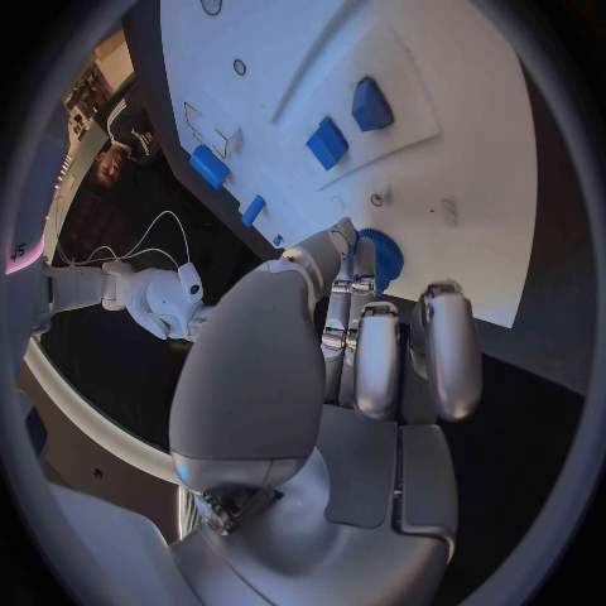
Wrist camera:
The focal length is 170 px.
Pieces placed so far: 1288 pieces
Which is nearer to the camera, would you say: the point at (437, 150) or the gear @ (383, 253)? the point at (437, 150)
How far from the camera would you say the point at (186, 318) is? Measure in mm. 266 millimeters
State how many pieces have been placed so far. So far, 1288 pieces have been placed.
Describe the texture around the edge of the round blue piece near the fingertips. Ridged, with small teeth
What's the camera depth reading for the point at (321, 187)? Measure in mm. 140 millimeters
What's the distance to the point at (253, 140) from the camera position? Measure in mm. 140 millimeters
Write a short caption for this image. A robotic hand handles a blue piece at a white work surface.
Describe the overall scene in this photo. A grey and silver robotic hand reaches over a white board or sheet that has several blue pieces on it. Another white robotic arm is visible to the left, and a person can be seen in the background. The view is rounded and dark at the edges, as through a wide-angle lens.
